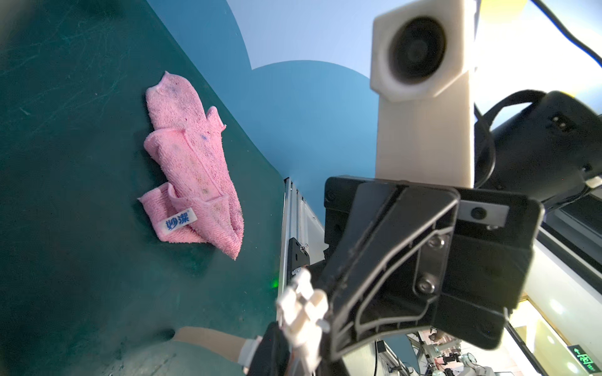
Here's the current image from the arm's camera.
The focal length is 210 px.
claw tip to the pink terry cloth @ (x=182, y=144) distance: 23.0 cm
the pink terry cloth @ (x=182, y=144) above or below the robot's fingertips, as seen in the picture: above
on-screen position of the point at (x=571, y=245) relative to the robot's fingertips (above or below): above
